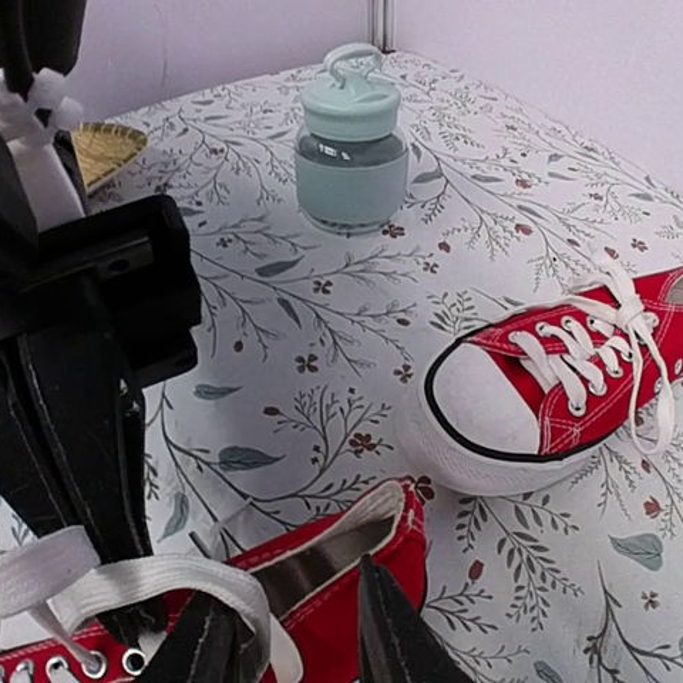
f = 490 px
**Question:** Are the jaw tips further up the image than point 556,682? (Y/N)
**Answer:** Y.

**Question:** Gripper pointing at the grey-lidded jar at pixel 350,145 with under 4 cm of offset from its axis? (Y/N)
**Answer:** N

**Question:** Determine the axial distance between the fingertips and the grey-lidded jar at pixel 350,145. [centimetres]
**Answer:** Roughly 25.7 cm.

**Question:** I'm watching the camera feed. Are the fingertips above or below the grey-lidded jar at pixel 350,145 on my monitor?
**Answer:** Below.

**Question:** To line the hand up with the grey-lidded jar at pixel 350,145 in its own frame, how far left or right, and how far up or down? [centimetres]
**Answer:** Right 3.8 cm, up 7.4 cm.

